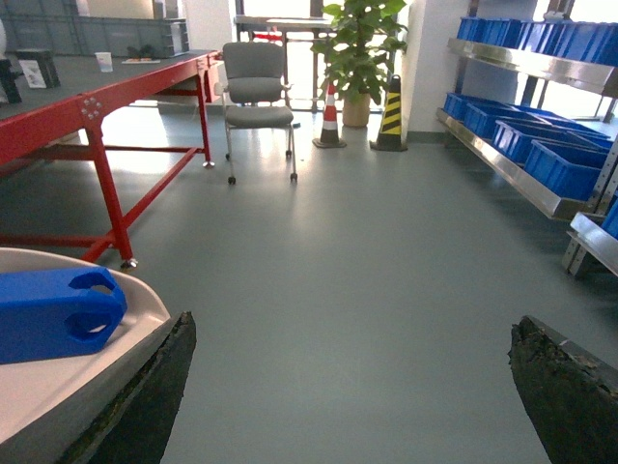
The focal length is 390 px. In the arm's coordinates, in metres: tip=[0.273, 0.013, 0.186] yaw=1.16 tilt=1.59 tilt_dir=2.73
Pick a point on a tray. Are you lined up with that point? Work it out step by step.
Tray: pixel (59, 387)
Spot straight below the gripper: below the picture
Offset right in the picture ≈ -0.171 m
Offset up in the picture ≈ 0.084 m
Picture right, in the arm's axes = (cos(yaw), sin(yaw)) = (cos(1.16), sin(1.16)) = (0.399, 0.917)
Picture up, in the arm's axes = (-sin(yaw), cos(yaw)) = (-0.917, 0.399)
Move = offset right × picture right + offset up × picture up = -0.171 × (0.399, 0.917) + 0.084 × (-0.917, 0.399) = (-0.145, -0.123) m
Goal = tip + move = (0.273, 0.013) + (-0.145, -0.123) = (0.128, -0.110) m
Length of the move = √((-0.145)² + (-0.123)²) = 0.190 m
Lined up (within 0.02 m)? 0.190 ≥ 0.02, so no
